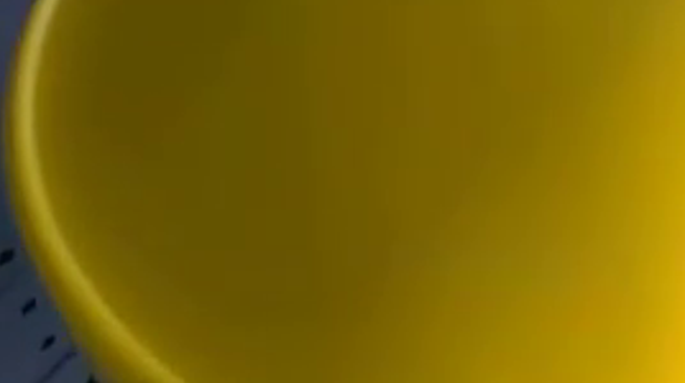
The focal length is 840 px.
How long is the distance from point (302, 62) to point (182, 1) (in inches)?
0.43

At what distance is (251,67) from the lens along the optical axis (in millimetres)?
64

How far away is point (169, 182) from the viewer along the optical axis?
0.197 ft

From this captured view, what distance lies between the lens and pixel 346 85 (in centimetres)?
6.3

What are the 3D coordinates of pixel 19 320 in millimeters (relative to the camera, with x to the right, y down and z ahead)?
(-95, 38, 245)

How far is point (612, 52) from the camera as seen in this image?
0.06 meters

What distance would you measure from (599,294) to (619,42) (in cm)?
2.0

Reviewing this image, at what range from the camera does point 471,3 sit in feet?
0.22

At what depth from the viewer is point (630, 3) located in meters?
0.07

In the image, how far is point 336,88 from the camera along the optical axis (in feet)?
0.21

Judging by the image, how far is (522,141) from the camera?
0.06 metres

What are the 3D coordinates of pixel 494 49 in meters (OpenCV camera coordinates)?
(0.012, -0.011, 0.064)

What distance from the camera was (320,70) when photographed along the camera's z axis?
6.4 cm

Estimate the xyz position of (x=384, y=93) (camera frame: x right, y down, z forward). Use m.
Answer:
(0.003, -0.007, 0.063)
